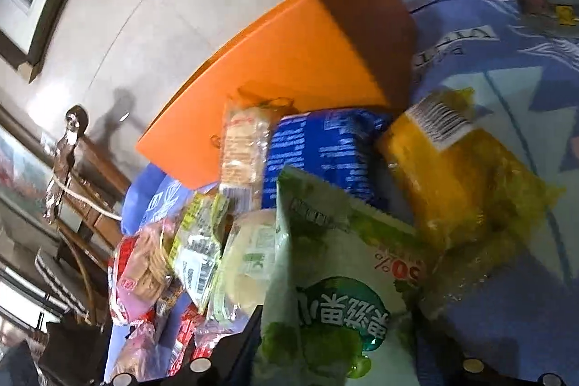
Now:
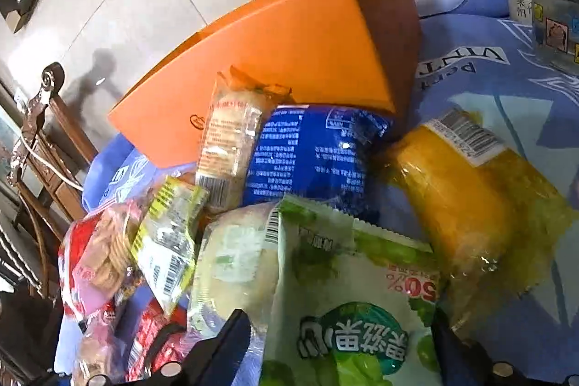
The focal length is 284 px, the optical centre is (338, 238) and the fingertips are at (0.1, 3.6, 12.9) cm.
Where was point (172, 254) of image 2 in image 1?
[202, 257]
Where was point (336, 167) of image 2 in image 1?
[340, 162]
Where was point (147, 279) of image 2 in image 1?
[184, 285]
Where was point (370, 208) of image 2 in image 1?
[375, 195]
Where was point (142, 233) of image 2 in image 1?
[176, 244]
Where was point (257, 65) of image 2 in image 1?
[260, 83]
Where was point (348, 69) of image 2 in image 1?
[338, 74]
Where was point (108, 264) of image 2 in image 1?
[148, 275]
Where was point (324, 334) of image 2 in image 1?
[310, 305]
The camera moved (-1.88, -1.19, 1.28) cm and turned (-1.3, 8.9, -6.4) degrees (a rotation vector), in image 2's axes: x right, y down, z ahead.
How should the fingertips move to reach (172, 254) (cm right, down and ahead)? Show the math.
In image 1: (202, 257)
Lens distortion: too large to triangulate
Estimated depth: about 13.9 cm
Right of the camera: about -9.3 cm
Down from the camera: about 0.9 cm
Offset = (right, down, depth) - fingertips = (-9.3, 0.9, 13.9) - (0.1, 3.6, 12.9) = (-9.4, -2.7, 1.0) cm
Between the fingers? no
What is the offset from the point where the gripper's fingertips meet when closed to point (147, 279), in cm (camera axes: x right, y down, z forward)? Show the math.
In image 1: (184, 285)
Lens distortion: too large to triangulate
Estimated depth: about 14.5 cm
Right of the camera: about -11.8 cm
Down from the camera: about 2.5 cm
Offset = (right, down, depth) - fingertips = (-11.8, 2.5, 14.5) - (0.1, 3.6, 12.9) = (-11.9, -1.1, 1.6) cm
Between the fingers? no
